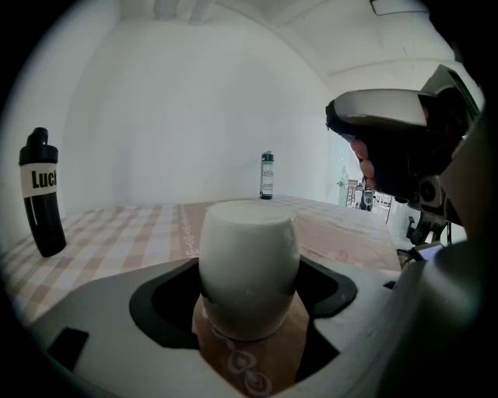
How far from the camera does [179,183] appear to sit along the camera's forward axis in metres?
0.443

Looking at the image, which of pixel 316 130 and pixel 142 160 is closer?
pixel 142 160

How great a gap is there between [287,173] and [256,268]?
0.798 meters

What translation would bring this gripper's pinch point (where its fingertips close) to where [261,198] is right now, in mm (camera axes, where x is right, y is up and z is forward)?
(62, 55, 514)

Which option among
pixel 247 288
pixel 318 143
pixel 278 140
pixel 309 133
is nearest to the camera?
pixel 247 288

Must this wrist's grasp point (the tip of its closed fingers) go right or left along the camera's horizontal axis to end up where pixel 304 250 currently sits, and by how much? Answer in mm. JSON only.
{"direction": "right", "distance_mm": 88}

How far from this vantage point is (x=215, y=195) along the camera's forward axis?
0.542 meters

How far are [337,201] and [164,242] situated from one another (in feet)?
6.630

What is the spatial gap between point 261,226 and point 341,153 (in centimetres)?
205.9

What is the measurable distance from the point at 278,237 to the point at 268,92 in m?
0.876

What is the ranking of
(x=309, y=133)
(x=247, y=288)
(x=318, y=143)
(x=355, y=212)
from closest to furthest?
(x=247, y=288) < (x=355, y=212) < (x=309, y=133) < (x=318, y=143)

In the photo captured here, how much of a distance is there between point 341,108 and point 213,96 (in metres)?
0.606

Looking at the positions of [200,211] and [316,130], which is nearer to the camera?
[200,211]

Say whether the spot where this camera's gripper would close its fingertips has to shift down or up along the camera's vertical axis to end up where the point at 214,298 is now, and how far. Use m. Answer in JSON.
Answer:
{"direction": "down", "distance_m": 0.028}

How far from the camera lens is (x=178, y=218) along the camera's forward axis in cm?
29.8

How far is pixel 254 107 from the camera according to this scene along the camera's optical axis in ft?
1.845

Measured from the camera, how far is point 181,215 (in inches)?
12.45

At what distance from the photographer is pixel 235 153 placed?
555 mm

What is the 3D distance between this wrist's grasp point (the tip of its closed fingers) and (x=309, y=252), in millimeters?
121

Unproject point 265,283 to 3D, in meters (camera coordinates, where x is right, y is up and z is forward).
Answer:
(0.011, -0.057, 0.068)

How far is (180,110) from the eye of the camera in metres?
0.378

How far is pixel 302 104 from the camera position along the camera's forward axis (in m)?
0.779

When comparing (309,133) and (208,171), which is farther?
(309,133)

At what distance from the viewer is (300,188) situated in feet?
2.976

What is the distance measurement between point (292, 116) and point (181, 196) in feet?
2.982

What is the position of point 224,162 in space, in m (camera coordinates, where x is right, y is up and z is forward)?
(-0.116, 0.175, 0.535)

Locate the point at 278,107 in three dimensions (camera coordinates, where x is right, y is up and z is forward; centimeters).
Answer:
(19.5, 60.8, 65.0)
